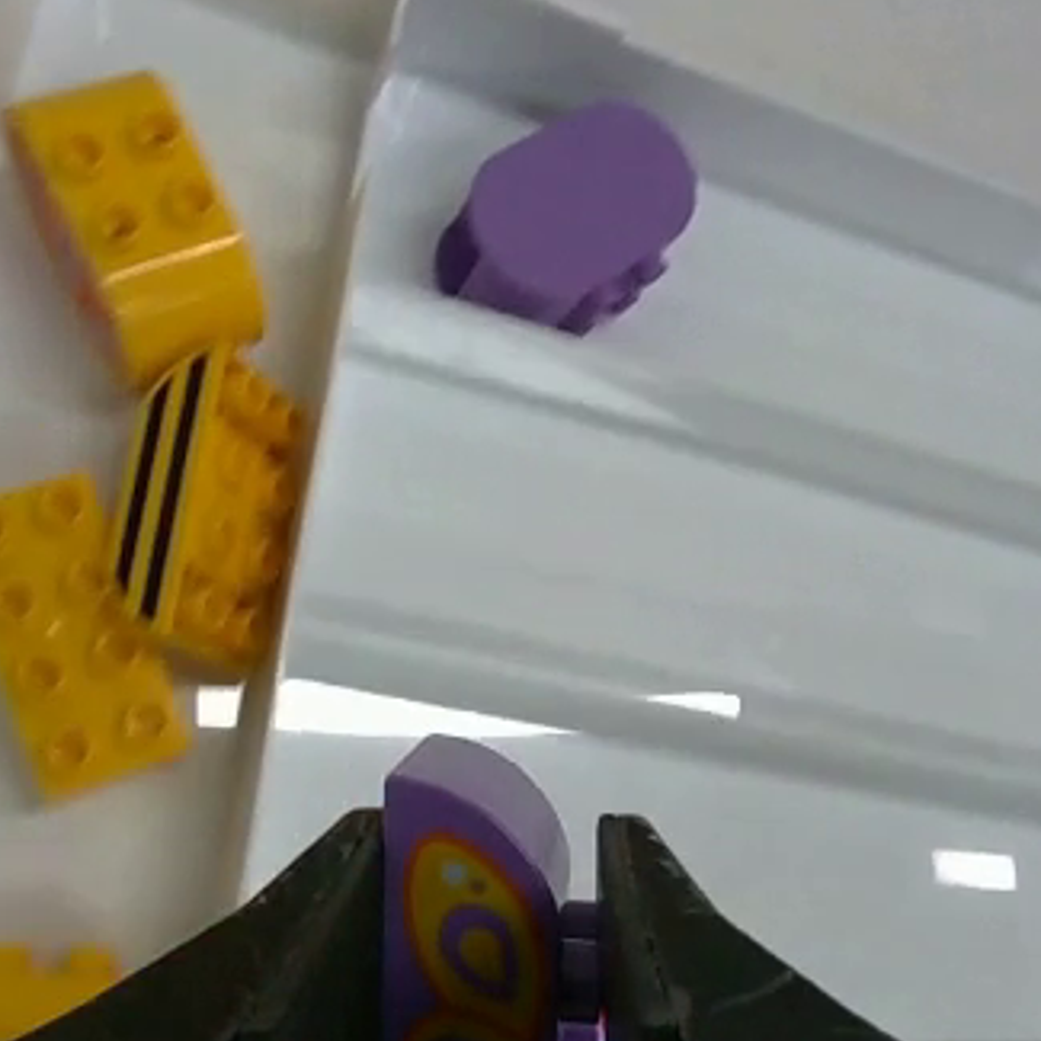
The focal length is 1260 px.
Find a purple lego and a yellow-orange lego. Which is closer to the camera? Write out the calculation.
Purple lego: at (568, 222), depth ≈ 29.2 cm
Yellow-orange lego: at (142, 229), depth ≈ 25.1 cm
Depths: 25.1 < 29.2
Closer: yellow-orange lego
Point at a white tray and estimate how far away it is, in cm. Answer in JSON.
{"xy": [831, 571], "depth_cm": 34.2}
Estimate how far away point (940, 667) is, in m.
0.350
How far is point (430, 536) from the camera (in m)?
0.304
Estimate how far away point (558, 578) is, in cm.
31.5
